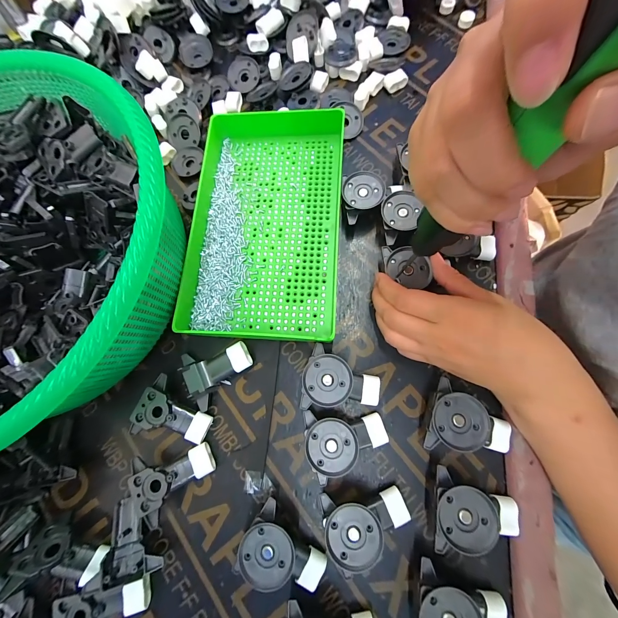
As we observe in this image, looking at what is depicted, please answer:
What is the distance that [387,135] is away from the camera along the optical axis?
1.015ft

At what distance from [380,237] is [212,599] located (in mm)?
359

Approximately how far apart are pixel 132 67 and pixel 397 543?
0.60 m

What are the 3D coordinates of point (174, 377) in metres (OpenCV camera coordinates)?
(-0.137, 0.070, 0.267)

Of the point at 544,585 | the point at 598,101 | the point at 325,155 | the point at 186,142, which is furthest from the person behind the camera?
the point at 186,142

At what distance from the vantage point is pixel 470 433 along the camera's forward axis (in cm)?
20.4

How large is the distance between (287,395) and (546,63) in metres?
0.25

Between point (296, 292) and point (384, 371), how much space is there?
4.47 inches

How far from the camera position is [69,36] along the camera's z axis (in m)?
0.32

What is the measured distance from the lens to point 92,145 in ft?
0.79

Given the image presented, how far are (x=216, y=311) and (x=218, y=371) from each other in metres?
0.06

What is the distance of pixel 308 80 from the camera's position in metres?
0.32

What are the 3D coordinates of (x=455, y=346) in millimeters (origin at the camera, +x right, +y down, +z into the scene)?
(108, 28, 193)

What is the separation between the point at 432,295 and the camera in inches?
7.88

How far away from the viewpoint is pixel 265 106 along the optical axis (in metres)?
0.33

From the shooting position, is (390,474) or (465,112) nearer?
(465,112)

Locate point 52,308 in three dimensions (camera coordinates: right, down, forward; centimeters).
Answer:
(-24.4, 0.0, 25.0)

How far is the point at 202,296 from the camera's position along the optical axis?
0.866ft

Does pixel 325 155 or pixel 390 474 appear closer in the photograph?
pixel 390 474

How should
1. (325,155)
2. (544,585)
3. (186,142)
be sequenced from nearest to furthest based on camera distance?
(544,585) < (325,155) < (186,142)

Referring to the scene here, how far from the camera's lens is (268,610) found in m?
0.21

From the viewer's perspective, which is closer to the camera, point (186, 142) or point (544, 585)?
point (544, 585)

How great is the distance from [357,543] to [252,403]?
13.6 cm
